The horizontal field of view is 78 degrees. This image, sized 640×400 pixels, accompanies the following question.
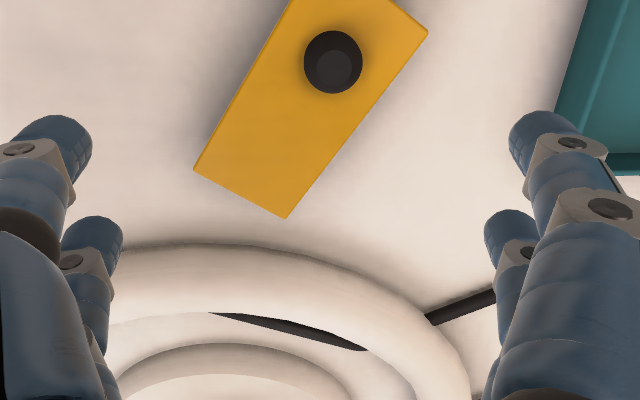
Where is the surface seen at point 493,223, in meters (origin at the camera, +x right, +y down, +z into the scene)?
(0.062, 0.008, 0.141)

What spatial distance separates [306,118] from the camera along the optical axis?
207 mm

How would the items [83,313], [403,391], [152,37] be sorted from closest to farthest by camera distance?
[83,313] < [152,37] < [403,391]

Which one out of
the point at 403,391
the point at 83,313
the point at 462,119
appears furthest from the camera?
the point at 403,391

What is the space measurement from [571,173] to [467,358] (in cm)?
33.6

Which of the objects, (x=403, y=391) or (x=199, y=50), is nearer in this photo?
(x=199, y=50)

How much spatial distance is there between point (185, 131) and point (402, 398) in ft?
1.107

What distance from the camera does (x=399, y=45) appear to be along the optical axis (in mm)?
190

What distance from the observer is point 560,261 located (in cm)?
6.4

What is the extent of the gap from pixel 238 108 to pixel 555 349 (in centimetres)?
18.2

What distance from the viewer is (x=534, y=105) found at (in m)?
0.245

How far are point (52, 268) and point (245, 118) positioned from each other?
0.150 metres

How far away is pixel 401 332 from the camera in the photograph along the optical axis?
0.304 meters

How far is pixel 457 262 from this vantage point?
1.020 ft

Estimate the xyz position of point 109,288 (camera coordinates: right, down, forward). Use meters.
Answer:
(-0.067, 0.028, 0.126)

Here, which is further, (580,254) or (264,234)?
(264,234)

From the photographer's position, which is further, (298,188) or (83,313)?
(298,188)

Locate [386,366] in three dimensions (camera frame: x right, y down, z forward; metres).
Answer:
(0.063, 0.158, 0.377)

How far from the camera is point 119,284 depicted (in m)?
0.271

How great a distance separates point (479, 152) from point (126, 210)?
0.799 feet

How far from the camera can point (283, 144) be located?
0.705ft

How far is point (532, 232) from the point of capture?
0.131 m

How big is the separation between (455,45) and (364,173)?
0.308ft
